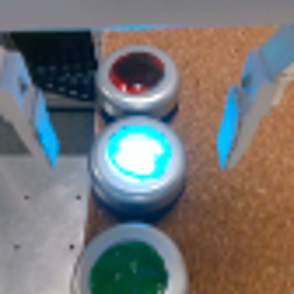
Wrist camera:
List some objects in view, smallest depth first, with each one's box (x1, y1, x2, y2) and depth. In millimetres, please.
1. glowing blue button: [108, 126, 172, 182], 246 mm
2. red button: [108, 52, 164, 94], 284 mm
3. perforated metal plate: [0, 158, 88, 294], 727 mm
4. black keyboard: [14, 32, 98, 102], 1730 mm

